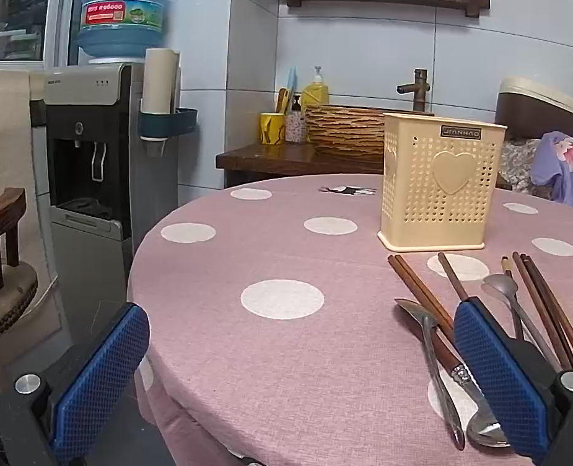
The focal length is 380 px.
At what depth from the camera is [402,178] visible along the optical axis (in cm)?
39.5

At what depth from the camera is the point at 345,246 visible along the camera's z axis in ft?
1.434

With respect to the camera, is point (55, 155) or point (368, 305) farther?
point (55, 155)

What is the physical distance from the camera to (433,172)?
0.391m

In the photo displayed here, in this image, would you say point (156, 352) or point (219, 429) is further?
point (156, 352)

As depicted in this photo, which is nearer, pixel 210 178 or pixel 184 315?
pixel 184 315

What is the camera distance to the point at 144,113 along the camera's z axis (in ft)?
2.868

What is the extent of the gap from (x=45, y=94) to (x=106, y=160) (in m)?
0.295

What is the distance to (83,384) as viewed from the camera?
0.235 feet

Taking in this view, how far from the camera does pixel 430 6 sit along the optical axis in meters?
1.097

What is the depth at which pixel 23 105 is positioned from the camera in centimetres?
84.3

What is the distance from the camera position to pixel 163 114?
87.5 cm

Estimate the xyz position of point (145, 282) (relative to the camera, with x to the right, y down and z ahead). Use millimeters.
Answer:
(-131, 48, 337)

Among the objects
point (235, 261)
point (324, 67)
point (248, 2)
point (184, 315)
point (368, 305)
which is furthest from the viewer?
point (324, 67)

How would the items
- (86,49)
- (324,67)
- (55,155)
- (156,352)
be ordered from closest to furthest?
(156,352), (86,49), (55,155), (324,67)

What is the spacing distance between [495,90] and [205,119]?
99.7 cm

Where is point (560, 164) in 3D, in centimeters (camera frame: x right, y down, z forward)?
(66.1, -14.9, 73.2)

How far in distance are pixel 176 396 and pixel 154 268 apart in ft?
0.557

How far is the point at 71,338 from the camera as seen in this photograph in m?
1.171

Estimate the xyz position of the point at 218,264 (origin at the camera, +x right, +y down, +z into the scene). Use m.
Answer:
(-0.068, 0.032, 0.382)

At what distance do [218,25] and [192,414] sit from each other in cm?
103.9

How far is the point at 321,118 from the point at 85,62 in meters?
0.751

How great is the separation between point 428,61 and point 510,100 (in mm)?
342
